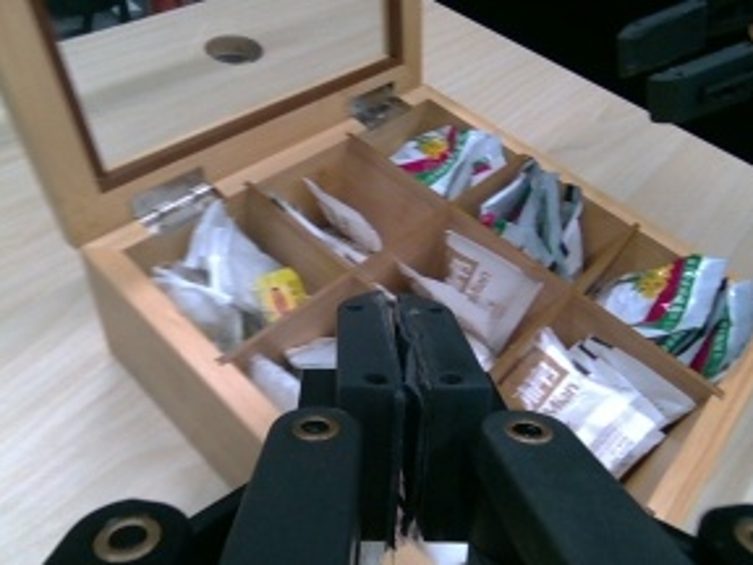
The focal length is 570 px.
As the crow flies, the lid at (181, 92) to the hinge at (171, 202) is 1.9 inches.
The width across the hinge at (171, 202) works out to 0.7 inches.
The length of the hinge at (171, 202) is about 1.4 inches.
